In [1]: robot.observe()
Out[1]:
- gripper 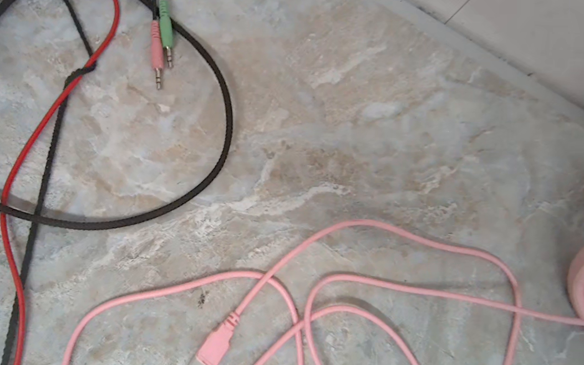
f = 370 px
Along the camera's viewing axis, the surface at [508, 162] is 14 inches out.
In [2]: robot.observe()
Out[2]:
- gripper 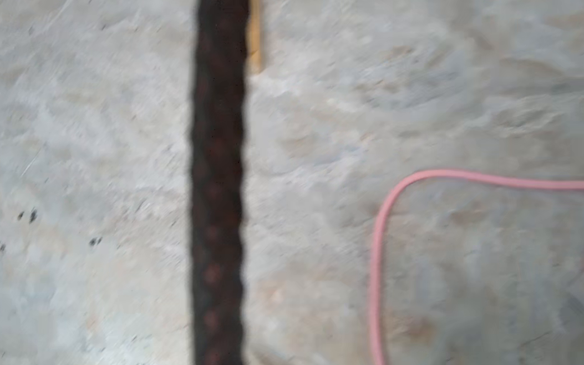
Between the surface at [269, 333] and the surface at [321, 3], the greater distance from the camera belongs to the surface at [321, 3].
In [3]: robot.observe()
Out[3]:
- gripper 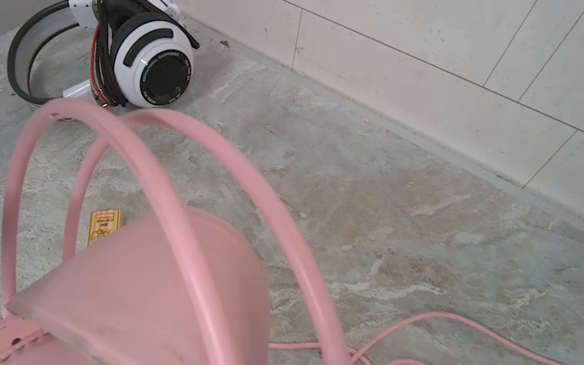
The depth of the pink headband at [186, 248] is 3 inches.
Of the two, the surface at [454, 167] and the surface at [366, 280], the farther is the surface at [454, 167].
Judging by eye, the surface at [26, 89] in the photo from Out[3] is 17 inches from the camera.
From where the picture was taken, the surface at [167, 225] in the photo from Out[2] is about 8 inches away.
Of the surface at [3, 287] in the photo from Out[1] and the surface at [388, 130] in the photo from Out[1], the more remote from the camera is the surface at [388, 130] in the photo from Out[1].
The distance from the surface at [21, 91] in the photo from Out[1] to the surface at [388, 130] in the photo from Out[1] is 11 inches.
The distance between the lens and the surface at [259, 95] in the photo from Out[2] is 9 inches.
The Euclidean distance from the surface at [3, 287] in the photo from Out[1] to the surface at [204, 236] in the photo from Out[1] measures 5 inches.
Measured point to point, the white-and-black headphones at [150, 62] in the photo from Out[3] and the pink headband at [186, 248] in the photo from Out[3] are 15 inches apart.
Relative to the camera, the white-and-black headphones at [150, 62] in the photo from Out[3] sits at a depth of 15 inches.
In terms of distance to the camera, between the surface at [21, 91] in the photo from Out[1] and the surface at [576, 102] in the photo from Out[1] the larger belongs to the surface at [576, 102] in the photo from Out[1].
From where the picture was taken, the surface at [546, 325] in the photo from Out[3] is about 14 inches away.
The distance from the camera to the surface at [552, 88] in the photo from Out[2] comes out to 9 inches.
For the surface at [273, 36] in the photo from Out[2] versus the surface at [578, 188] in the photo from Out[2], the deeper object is the surface at [273, 36] in the photo from Out[2].
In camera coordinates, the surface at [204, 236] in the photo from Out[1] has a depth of 10 inches.
